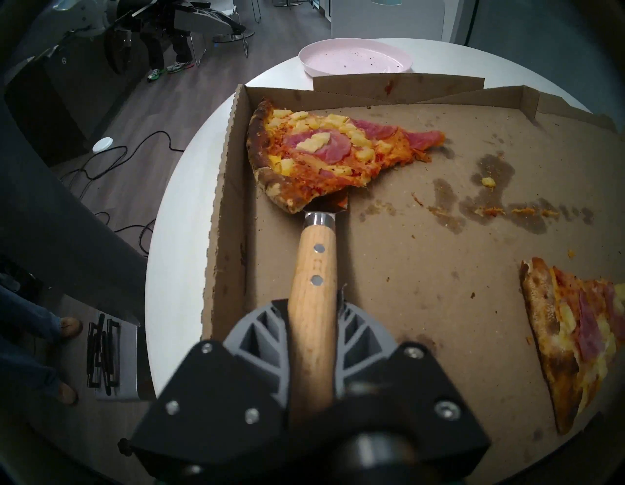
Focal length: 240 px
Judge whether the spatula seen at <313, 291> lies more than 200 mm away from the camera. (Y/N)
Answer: N
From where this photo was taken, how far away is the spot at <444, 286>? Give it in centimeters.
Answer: 16.6
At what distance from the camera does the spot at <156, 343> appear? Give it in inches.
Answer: 6.1
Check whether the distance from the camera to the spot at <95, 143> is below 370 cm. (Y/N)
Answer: Y
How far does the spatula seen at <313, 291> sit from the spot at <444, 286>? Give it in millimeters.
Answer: 117
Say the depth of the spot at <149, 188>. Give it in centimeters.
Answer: 130.8
